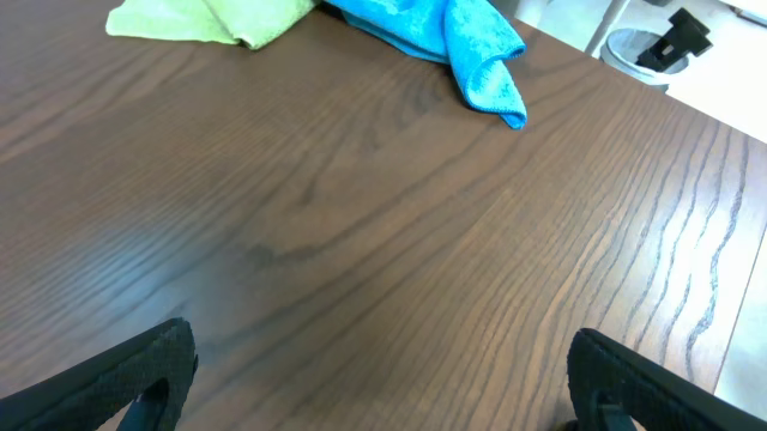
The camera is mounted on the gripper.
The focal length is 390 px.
The blue cloth seen at (453, 31) lies roughly 32.6 cm from the fingertips.
Horizontally, the lime-green cloth seen at (228, 22) is offset from the gripper to the left.
To bring the jaws onto the lime-green cloth seen at (228, 22) vertically in the wrist view, the gripper should travel 8.4 cm up.
Along the tool axis, the lime-green cloth seen at (228, 22) sits beyond the tool tip by 32.6 cm.
